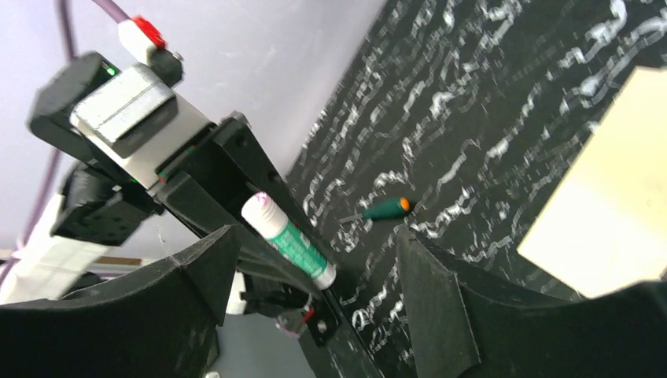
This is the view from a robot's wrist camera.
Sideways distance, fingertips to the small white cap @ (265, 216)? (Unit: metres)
0.032 left

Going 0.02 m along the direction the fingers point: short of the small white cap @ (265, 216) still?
yep

